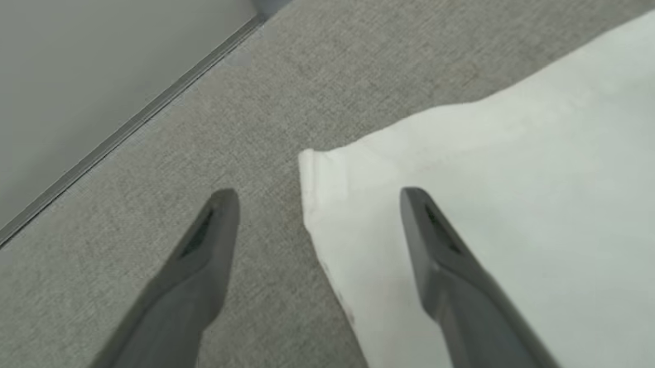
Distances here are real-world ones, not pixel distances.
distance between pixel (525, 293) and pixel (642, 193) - 0.04 meters
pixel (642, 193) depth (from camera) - 0.11 meters
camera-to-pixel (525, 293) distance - 0.11 meters
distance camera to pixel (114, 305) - 0.13 meters
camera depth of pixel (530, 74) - 0.13 meters
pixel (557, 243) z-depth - 0.11 meters
